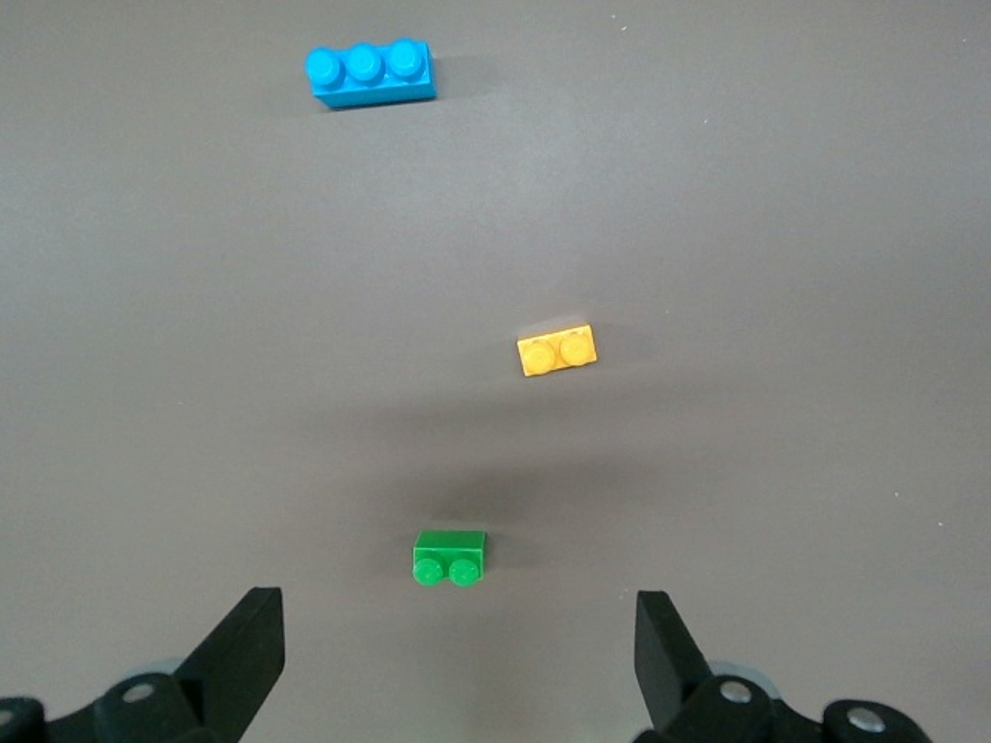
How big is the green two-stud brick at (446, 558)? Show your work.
True size ≈ 6.2 cm
Edge pixels: (414, 558), (483, 558)
Apparent size = 483 - 414 = 69 px
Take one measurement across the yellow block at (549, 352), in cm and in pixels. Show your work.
True size ≈ 6.1 cm
Edge pixels: (520, 359), (593, 343)
Apparent size = √((593 - 520)² + (359 - 343)²) = 75 px
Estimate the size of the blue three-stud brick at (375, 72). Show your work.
True size ≈ 9.3 cm
Edge pixels: (309, 79), (431, 67)
Apparent size = √((431 - 309)² + (79 - 67)²) = 123 px
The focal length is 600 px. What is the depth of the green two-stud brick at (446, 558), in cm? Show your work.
Depth = focal length × true size / apparent size = 600 × 6.2 / 69 = 53.9 cm
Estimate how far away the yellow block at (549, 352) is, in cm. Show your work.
Depth = focal length × true size / apparent size = 600 × 6.1 / 75 = 48.8 cm
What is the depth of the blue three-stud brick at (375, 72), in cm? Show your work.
Depth = focal length × true size / apparent size = 600 × 9.3 / 123 = 45.4 cm
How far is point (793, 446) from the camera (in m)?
0.548
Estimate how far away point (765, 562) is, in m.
0.570
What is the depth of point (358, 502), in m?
0.568
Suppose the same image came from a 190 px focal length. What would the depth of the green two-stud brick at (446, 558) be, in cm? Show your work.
Depth = focal length × true size / apparent size = 190 × 6.2 / 69 = 17.1 cm
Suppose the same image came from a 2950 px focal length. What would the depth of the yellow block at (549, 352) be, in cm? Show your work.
Depth = focal length × true size / apparent size = 2950 × 6.1 / 75 = 239.9 cm
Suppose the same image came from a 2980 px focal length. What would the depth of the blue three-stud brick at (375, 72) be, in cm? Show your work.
Depth = focal length × true size / apparent size = 2980 × 9.3 / 123 = 225.3 cm
